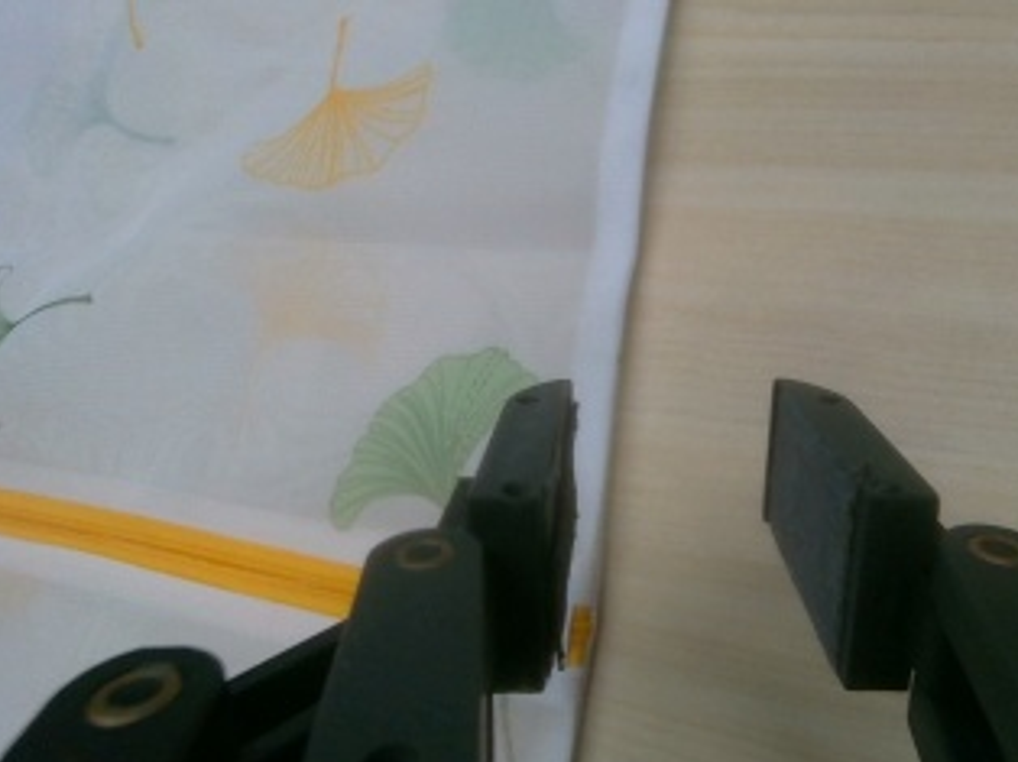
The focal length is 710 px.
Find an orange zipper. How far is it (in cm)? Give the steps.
Pixel: (131, 543)
Opposite edges: (131, 567), (143, 516)
Span in the image = √((143 - 131)² + (567 - 516)²) = 52 px
Real span ≈ 1.4 cm
Distance = focal length · real span / span in the image = 710 · 1.4 / 52 = 19.1 cm
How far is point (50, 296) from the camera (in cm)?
22.4
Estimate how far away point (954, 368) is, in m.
0.14
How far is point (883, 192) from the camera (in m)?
0.15
